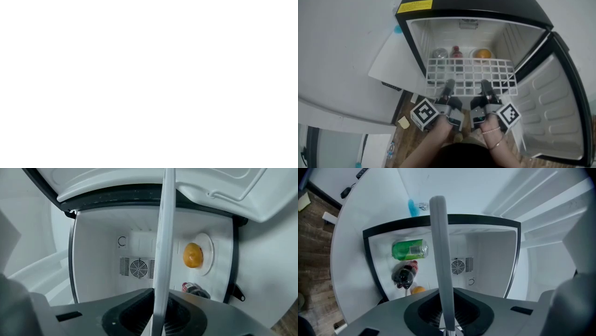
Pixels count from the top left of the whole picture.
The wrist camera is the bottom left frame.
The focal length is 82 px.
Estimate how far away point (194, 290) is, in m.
0.228
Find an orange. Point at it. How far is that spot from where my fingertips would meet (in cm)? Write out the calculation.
Where the fingertips would meet: pixel (152, 287), depth ≈ 10.7 cm
Orange: pixel (193, 254), depth ≈ 25.7 cm
Ahead = object depth - fingertip depth = 25.7 - 10.7 = 15.0 cm
Right of the fingertips ≈ 12.5 cm
Down from the fingertips ≈ -3.3 cm
Distance = sqrt(ahead^2 + right^2 + down^2) = sqrt(15.0^2 + 12.5^2 + (-3.3)^2) = 19.8 cm
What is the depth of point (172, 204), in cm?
6.7
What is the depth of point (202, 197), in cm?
7.1
